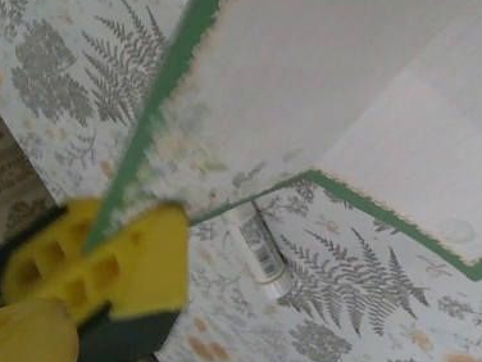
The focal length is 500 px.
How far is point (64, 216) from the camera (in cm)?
18.2
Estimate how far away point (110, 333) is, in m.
0.166
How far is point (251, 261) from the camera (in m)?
0.379
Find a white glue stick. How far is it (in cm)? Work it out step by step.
Position in the image: (244, 221)
Edge pixels: (245, 259), (274, 243)
Size in pixels = sqrt((274 - 245)**2 + (259 - 243)**2) = 33 px
Physical size ~ 2.5 cm
Distance from the camera = focal length * physical size / size in pixels = 500 * 2.5 / 33 = 37.9 cm
